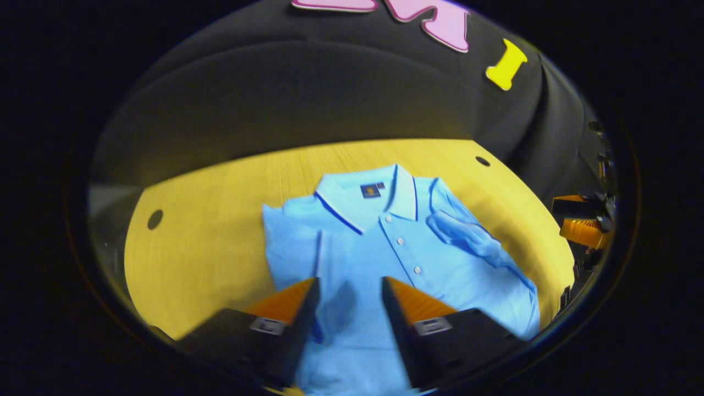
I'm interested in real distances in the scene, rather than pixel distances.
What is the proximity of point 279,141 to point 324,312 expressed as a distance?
0.337 metres

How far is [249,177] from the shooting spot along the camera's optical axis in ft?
0.952

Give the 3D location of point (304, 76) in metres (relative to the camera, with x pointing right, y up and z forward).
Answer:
(-0.075, 0.209, 0.189)

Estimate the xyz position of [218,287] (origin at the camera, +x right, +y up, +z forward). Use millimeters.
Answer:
(-167, -119, 140)

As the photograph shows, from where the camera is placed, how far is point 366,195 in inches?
10.73

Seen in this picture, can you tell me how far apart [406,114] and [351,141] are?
147mm

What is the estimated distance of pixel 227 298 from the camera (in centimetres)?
13.5

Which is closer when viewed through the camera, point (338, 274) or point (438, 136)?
point (338, 274)

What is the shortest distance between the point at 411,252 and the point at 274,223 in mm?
180

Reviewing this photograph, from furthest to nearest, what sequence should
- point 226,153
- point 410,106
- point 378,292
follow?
point 410,106 > point 226,153 > point 378,292

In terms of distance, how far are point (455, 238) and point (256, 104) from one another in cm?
37.3

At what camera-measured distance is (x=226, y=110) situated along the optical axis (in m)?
0.184

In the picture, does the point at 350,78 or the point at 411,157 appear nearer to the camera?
the point at 350,78

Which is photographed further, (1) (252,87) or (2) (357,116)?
(2) (357,116)

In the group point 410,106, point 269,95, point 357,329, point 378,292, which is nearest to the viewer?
point 357,329

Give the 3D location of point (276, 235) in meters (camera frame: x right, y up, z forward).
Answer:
(-0.099, -0.047, 0.203)

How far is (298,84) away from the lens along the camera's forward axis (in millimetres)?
200

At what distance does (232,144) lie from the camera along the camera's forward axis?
26.4 centimetres

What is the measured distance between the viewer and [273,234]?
0.203m

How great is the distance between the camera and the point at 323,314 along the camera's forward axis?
143 millimetres

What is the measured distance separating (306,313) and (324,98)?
0.317m

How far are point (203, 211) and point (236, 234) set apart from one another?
0.107 meters

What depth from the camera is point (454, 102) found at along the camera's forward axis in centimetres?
32.6
